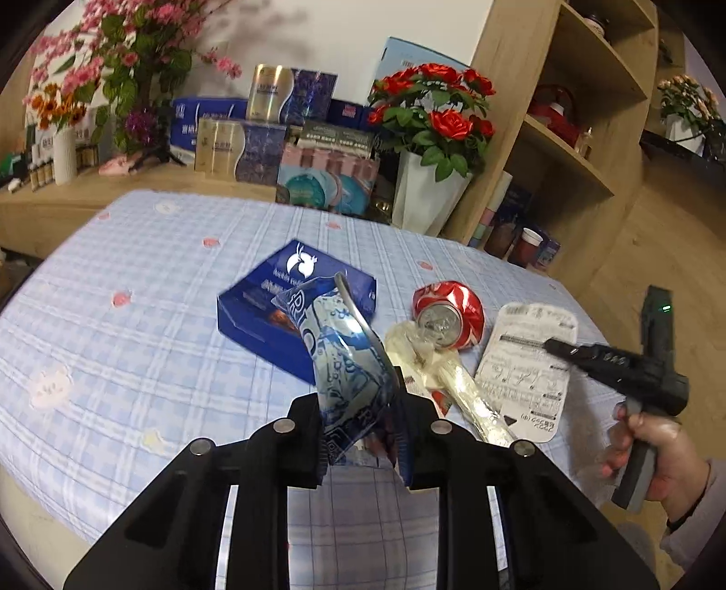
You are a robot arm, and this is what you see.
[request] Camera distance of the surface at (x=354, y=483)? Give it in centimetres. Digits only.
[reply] 18.0
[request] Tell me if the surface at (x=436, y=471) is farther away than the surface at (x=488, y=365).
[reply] no
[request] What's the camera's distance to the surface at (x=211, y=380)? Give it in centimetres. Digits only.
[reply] 21.0
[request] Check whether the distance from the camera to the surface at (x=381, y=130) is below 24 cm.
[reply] no
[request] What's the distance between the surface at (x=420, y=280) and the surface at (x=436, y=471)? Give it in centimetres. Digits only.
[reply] 38.9
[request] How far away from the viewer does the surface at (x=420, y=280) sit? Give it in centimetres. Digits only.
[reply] 43.6
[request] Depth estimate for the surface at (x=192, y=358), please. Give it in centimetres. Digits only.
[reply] 21.9
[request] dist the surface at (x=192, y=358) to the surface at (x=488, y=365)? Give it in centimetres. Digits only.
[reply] 30.7
